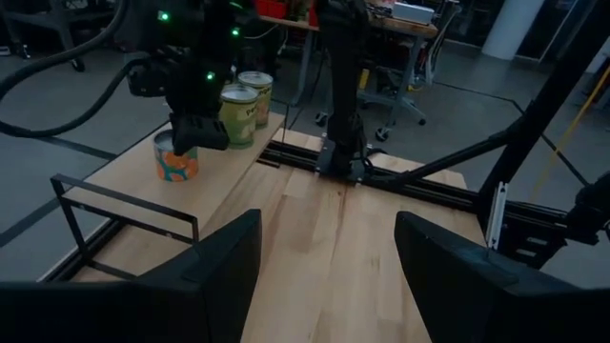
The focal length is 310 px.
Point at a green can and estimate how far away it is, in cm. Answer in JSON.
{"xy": [238, 95], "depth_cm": 53.1}
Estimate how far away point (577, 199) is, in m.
0.743
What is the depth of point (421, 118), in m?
3.279
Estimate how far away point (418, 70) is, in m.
3.275
